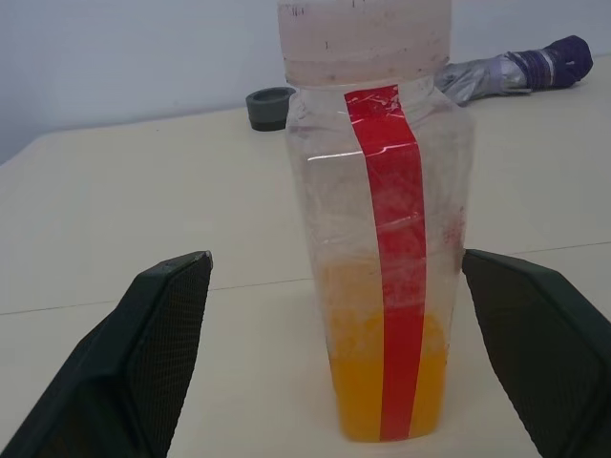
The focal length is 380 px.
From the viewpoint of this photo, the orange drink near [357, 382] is 131 mm away.
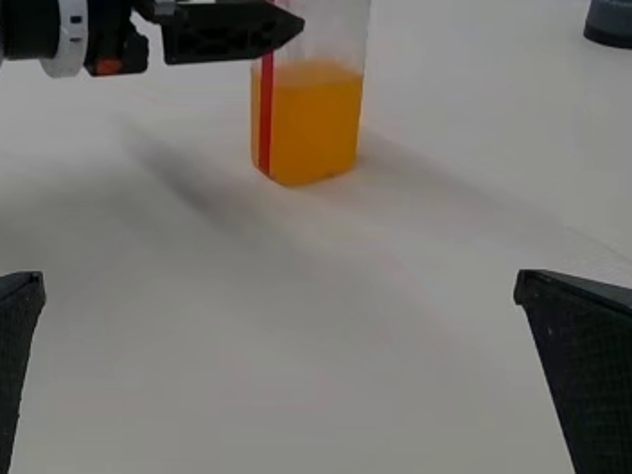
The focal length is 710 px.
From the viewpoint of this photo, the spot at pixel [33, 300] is 95 mm away.
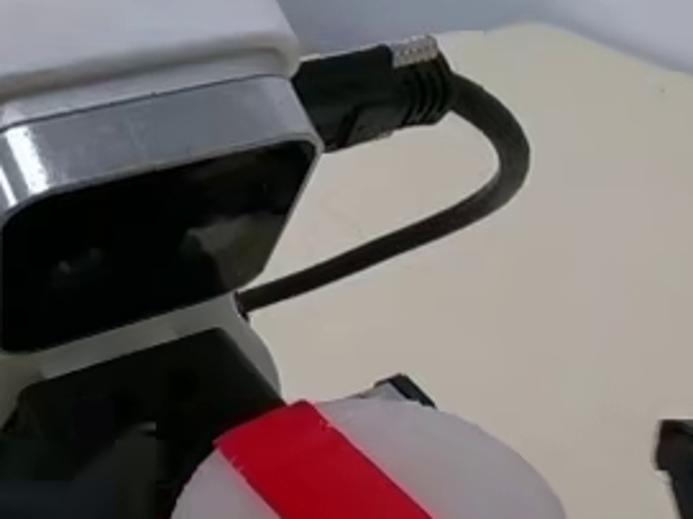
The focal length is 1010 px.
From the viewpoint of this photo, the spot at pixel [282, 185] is 130 mm away.
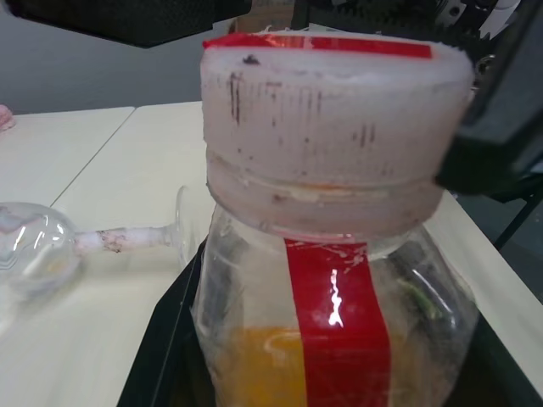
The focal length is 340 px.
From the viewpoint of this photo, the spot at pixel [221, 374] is 61 mm away.
